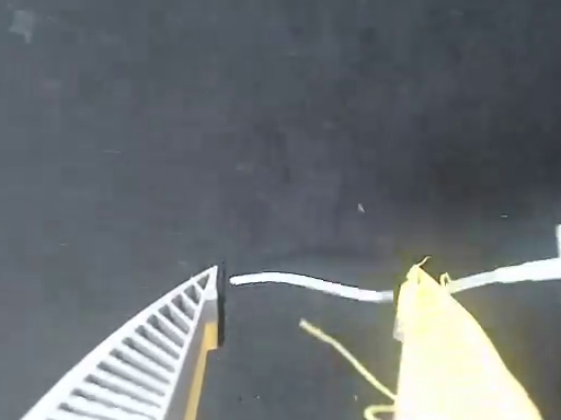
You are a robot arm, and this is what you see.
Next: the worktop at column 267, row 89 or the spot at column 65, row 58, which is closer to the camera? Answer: The worktop at column 267, row 89.
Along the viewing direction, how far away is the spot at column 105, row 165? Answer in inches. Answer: 8.7 inches.
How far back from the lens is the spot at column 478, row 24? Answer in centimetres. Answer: 14.8 centimetres.
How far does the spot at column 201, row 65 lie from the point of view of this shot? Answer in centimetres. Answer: 19.2 centimetres.
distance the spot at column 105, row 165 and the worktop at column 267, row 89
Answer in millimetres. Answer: 86 millimetres.
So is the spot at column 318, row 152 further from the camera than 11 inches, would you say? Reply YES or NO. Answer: NO.
